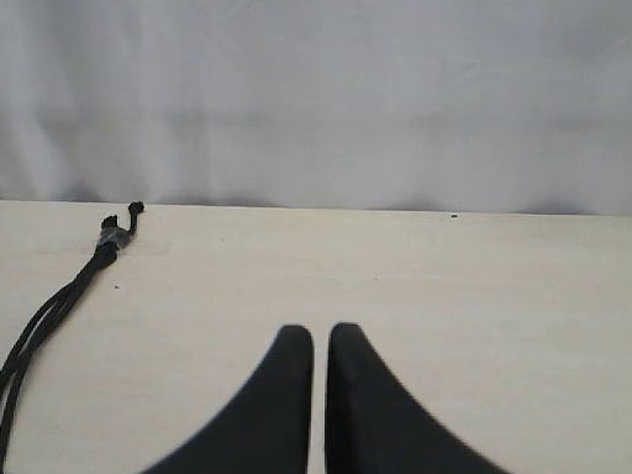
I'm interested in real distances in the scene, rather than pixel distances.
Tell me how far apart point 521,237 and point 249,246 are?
30.7cm

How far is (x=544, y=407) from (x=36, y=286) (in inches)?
17.86

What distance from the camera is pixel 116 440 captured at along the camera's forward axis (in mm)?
408

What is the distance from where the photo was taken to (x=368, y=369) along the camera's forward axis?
9.7 centimetres

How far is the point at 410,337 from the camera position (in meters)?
0.519

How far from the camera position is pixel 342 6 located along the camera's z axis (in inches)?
25.34

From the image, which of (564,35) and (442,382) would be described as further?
(564,35)

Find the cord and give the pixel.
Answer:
(27, 338)

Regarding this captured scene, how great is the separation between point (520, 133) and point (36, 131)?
22.40 inches

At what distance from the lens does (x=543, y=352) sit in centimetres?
50.6

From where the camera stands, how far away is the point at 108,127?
2.350ft

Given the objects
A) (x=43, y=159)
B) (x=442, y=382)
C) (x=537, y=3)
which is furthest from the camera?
(x=43, y=159)

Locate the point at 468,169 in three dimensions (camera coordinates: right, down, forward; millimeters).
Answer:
(183, -81, 734)

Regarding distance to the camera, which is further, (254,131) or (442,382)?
(254,131)

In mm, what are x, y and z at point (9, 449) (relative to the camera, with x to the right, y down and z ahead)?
(-199, 138, 398)

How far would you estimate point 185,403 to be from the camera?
1.447 ft

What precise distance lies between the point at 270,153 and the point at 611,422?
45.5cm

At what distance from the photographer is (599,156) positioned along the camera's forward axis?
72.3cm
